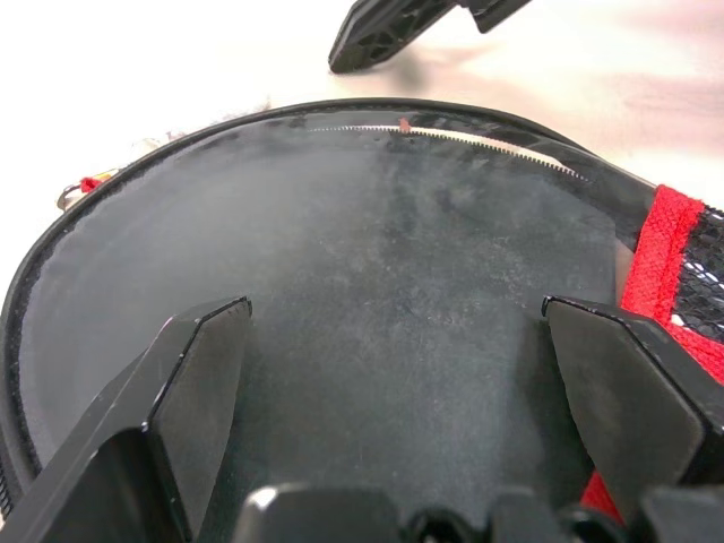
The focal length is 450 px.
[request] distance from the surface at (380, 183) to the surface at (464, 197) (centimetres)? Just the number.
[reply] 2.8
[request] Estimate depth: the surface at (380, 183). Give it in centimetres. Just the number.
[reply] 15.2
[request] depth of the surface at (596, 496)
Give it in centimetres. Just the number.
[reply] 8.4
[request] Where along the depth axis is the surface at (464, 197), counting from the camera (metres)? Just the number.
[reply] 0.147
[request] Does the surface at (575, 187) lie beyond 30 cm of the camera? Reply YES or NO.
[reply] NO.
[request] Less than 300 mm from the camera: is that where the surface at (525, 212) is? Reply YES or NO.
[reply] YES.
